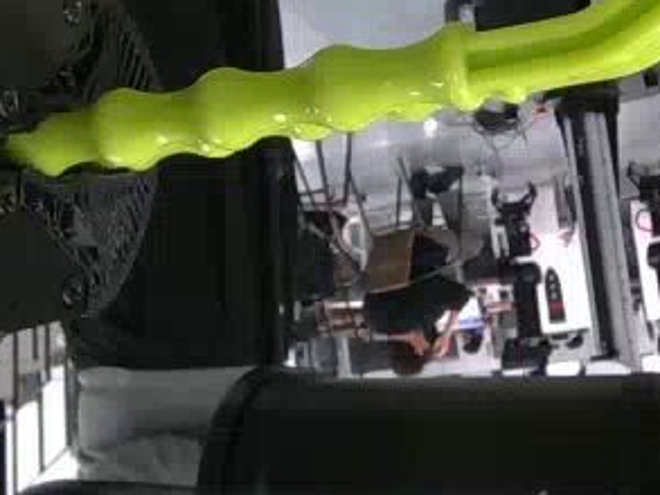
> The spot at (609, 21) and the spot at (46, 158): which of them is farther from the lens?
the spot at (46, 158)
> What is the depth value of the basket handle seen at (348, 95)? [cm] Roughly is fine. Don't use digits.
fifteen centimetres
> Say which is more distant from the camera: the spot at (607, 484) or the spot at (149, 113).
the spot at (607, 484)
> Camera distance of the spot at (226, 448)? [cm] Roughly is fine. Don't use digits.
thirty-two centimetres
> Say how much deeper the spot at (501, 491) sits than the spot at (514, 59). [cm] Roughly is fine. Don't use digits.
fourteen centimetres
